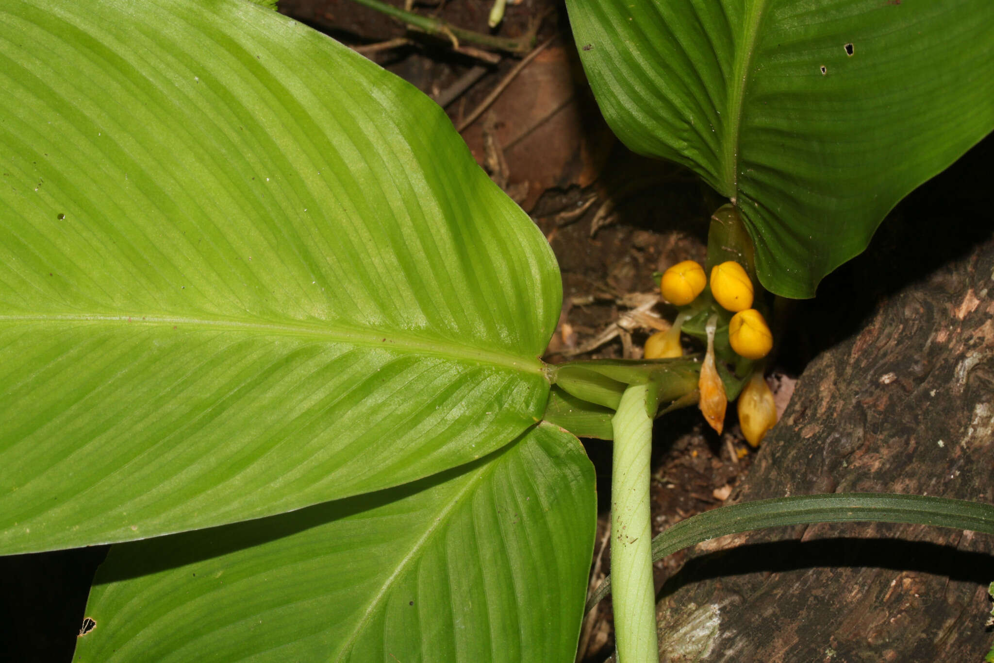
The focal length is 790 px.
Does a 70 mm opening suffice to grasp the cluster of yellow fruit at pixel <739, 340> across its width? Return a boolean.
true

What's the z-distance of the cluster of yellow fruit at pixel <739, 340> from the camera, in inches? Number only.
7.3

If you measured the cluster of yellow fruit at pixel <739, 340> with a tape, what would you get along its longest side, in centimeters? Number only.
4.8

